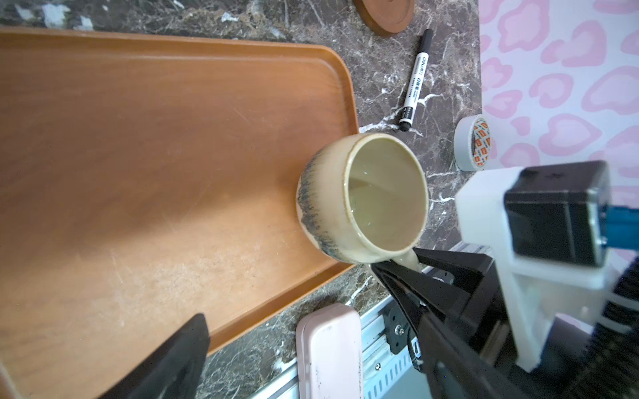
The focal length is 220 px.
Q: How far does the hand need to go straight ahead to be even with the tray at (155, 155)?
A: 3.8in
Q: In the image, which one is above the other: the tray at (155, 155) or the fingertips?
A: the tray at (155, 155)
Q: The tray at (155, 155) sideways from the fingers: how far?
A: left by 4.4in
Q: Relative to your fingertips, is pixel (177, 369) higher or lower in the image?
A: lower
